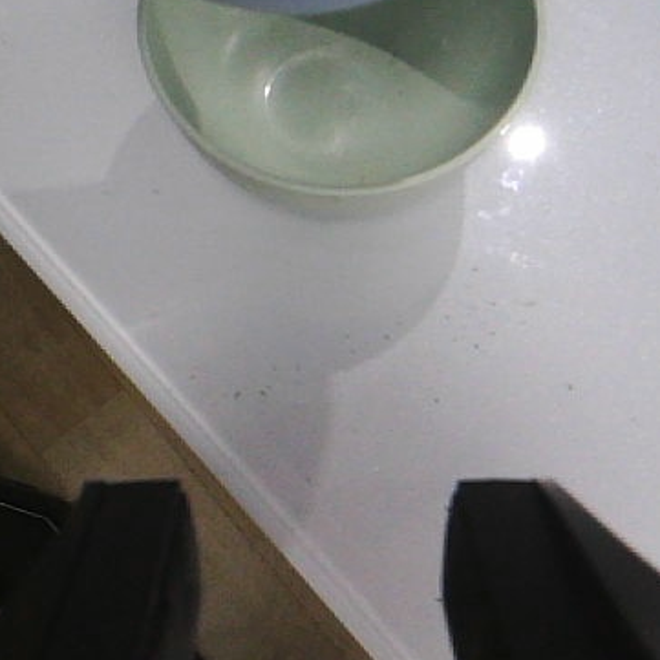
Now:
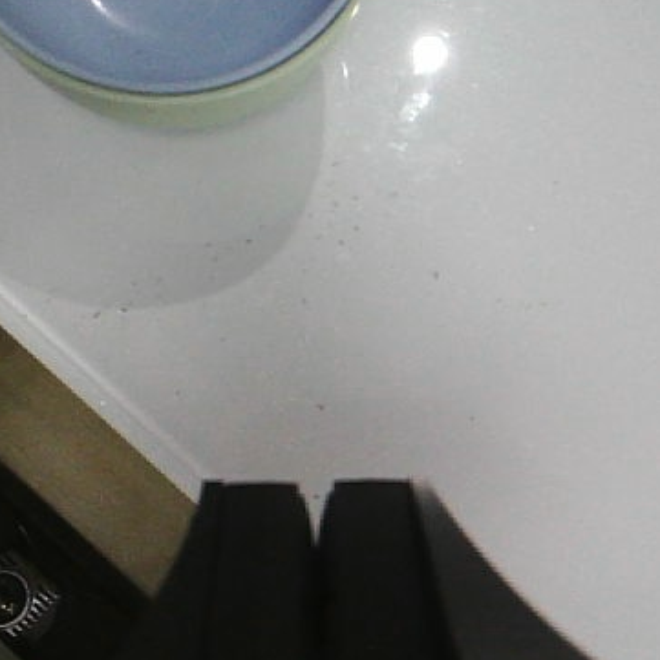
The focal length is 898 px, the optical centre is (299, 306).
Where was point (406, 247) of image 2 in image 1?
[540, 356]
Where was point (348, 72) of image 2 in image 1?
[488, 181]
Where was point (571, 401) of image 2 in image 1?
out of view
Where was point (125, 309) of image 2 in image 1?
[262, 391]
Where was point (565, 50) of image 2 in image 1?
out of view
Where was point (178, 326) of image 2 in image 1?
[311, 412]
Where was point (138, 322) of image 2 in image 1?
[273, 404]
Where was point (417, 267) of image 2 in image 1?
[550, 377]
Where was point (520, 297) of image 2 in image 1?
[652, 417]
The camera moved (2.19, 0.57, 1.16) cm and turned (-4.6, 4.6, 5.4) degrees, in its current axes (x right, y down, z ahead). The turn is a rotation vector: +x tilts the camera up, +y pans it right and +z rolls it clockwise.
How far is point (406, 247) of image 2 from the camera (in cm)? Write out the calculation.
In image 1: (540, 356)
Lens distortion: small
With the camera's turn undone = (540, 356) rotated by (4.6, -4.6, -5.4) degrees = (464, 265)
Shift in x = 464 - 406 = 58 px
Pixels from centre = 464 - 299 = 165 px
Depth = (focal length * move right - pixels from centre * move ahead) / shift = (898 * 2.19 - 165 * 1.16) / 58 = (1966.62 - 191.4) / 58 = 1775.22 / 58 = 30.6 cm
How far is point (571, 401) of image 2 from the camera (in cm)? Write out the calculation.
In image 1: out of view, so can't triangulate
Depth ~ 30.2 cm
